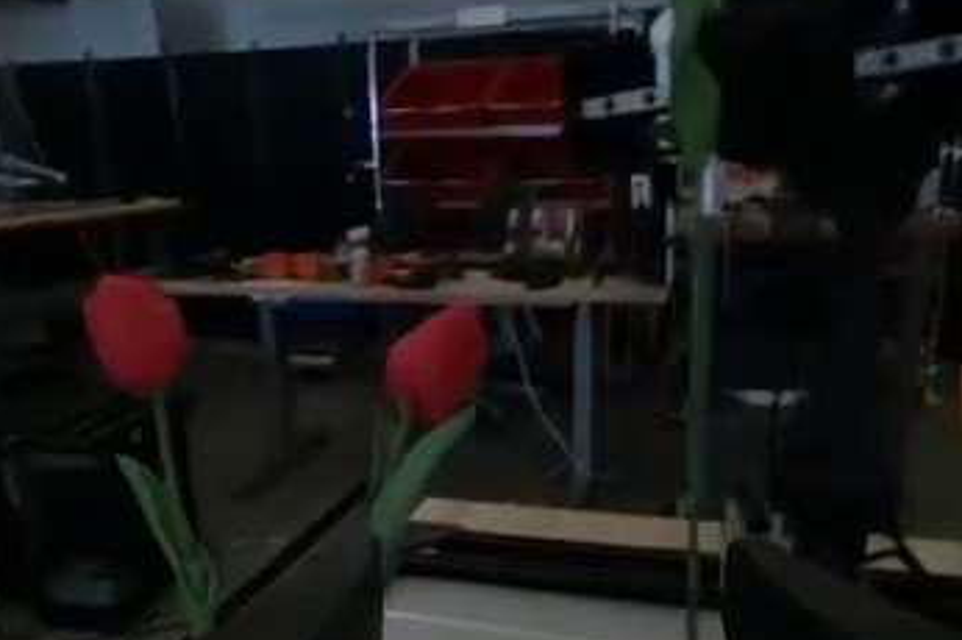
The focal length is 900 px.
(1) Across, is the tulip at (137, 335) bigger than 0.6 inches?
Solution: Yes
